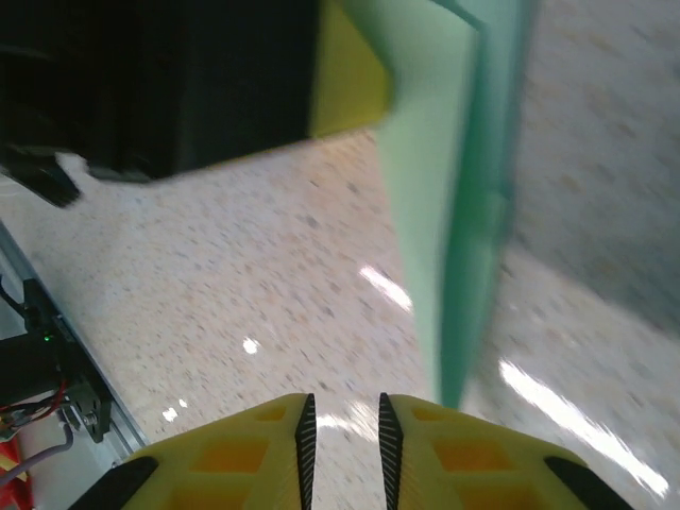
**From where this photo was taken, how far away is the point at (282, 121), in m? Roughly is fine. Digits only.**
0.11

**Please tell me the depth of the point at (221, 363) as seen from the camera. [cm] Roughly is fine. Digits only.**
24

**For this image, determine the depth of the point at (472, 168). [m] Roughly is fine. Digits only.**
0.13

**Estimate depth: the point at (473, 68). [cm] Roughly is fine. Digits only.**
12

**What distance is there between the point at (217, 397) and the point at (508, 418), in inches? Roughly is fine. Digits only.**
7

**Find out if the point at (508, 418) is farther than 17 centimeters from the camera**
No.

